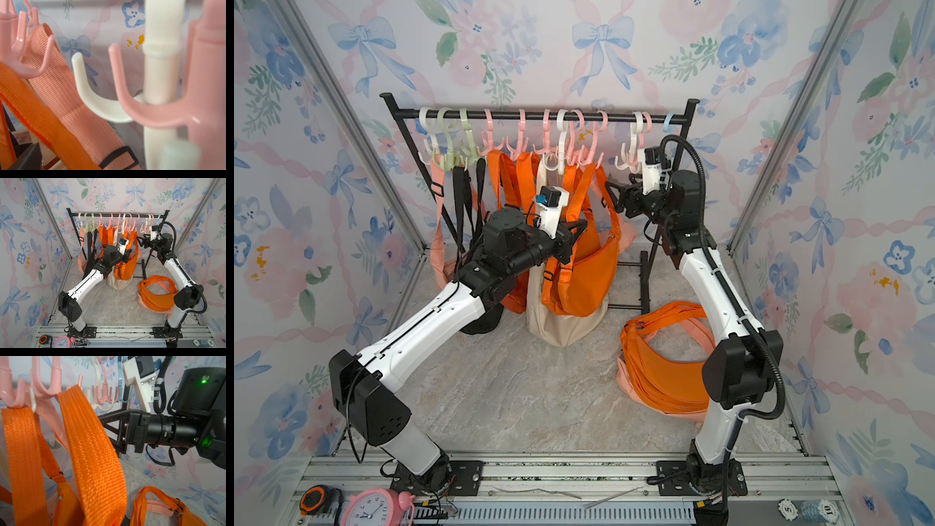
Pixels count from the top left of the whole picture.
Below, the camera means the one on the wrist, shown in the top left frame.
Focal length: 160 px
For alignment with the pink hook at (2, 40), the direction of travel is left.
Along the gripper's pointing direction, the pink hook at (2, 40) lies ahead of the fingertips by 2.6 cm.
